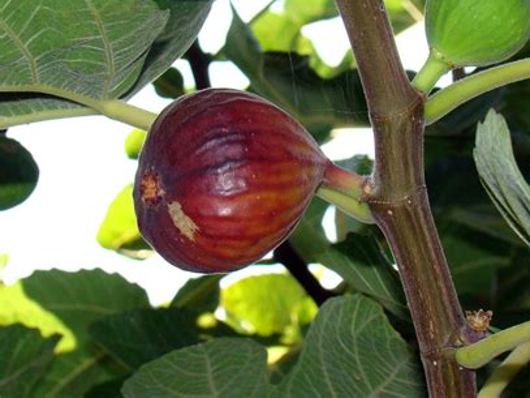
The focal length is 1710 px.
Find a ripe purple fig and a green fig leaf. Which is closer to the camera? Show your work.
Ripe purple fig: pixel (224, 180), depth ≈ 46.0 cm
Green fig leaf: pixel (265, 303), depth ≈ 79.9 cm
Comparison: 46.0 < 79.9
Closer: ripe purple fig
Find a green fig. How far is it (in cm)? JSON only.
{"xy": [473, 20], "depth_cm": 46.3}
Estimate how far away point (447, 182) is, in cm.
73.2
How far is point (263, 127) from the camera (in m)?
0.468
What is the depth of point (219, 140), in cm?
46.3
